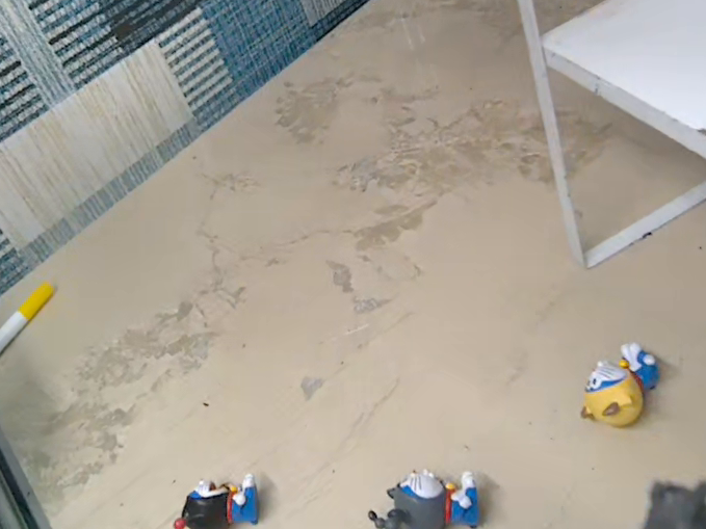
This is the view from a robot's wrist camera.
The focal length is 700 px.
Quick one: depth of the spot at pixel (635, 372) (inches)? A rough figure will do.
16 inches
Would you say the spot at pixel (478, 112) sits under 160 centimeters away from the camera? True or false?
true
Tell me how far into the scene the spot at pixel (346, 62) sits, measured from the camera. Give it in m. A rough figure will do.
0.80 meters
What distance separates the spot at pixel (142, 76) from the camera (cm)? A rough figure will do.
80 centimeters
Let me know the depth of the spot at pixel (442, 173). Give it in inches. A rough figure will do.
24 inches
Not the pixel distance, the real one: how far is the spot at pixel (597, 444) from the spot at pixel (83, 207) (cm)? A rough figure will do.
62 centimeters
